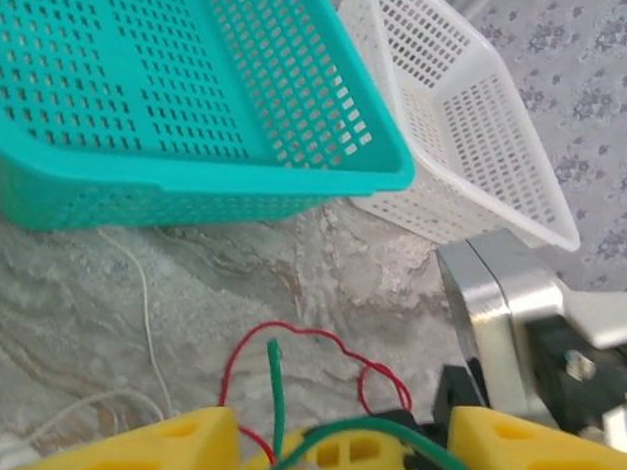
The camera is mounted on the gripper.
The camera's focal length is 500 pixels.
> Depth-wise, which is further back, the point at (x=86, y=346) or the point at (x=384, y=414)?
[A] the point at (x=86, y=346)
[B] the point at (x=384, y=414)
[A]
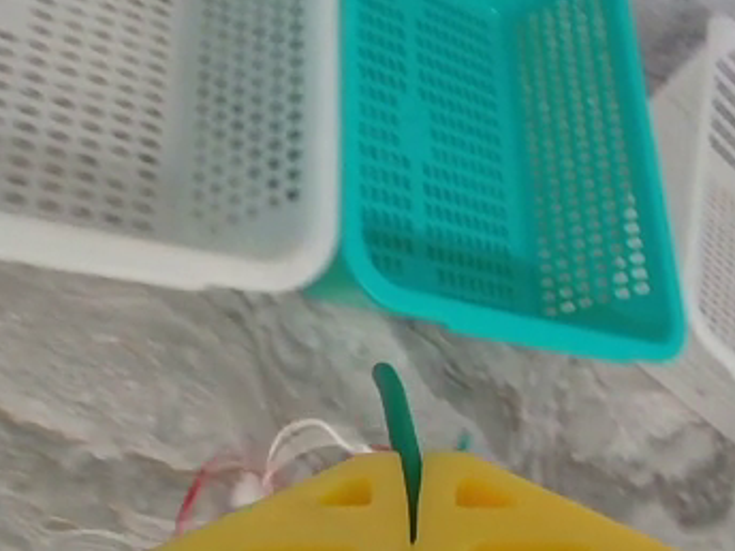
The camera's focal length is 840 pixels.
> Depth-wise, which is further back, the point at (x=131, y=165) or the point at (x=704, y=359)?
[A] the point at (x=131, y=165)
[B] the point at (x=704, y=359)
[B]
